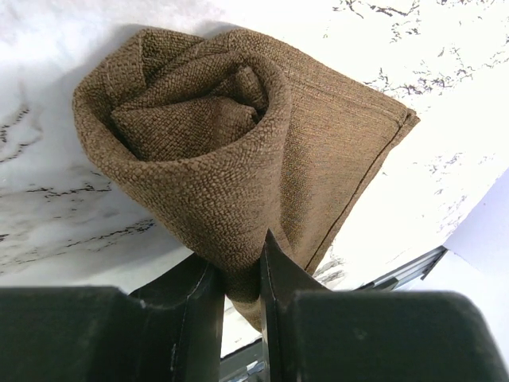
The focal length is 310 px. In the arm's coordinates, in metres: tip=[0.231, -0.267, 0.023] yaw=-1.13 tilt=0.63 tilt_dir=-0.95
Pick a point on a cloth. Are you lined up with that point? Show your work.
Cloth: at (200, 105)
Where the gripper would land if lowered vertically: (230, 219)
Offset right in the image ≈ -0.011 m
Offset up in the image ≈ 0.069 m
Image right, in the arm's axes = (cos(yaw), sin(yaw)) = (cos(-1.13), sin(-1.13)) = (0.427, -0.904)
Image up, in the arm's axes = (-sin(yaw), cos(yaw)) = (0.904, 0.427)
Move = offset right × image right + offset up × image up = -0.011 × (0.427, -0.904) + 0.069 × (0.904, 0.427) = (0.058, 0.039) m
Target = tip + move = (0.231, -0.267) + (0.058, 0.039) = (0.289, -0.228) m
Distance to move = √(0.058² + 0.039²) = 0.070 m
Lined up (within 0.02 m)? 0.070 ≥ 0.02, so no
